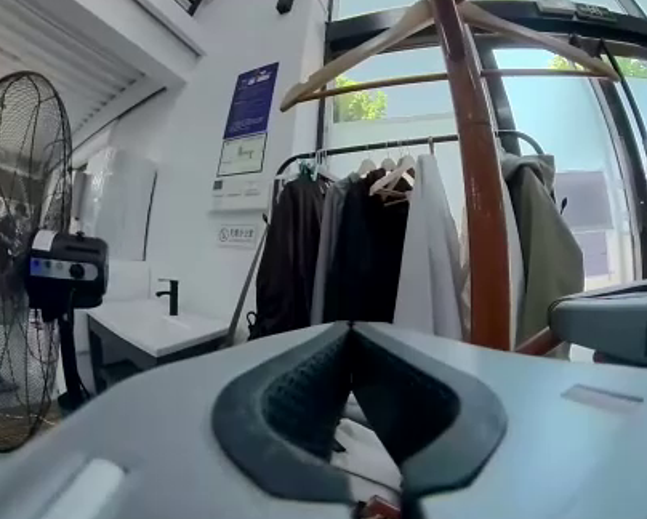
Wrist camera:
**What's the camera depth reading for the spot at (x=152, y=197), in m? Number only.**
1.39

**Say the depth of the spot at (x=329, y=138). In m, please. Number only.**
1.26

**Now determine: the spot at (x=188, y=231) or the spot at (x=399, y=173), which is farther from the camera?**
spot at (x=188, y=231)

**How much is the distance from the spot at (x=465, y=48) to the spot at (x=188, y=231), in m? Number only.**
1.39

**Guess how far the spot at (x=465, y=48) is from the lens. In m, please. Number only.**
0.15

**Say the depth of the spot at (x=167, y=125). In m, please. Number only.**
1.40

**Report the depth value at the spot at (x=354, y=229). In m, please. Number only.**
0.61

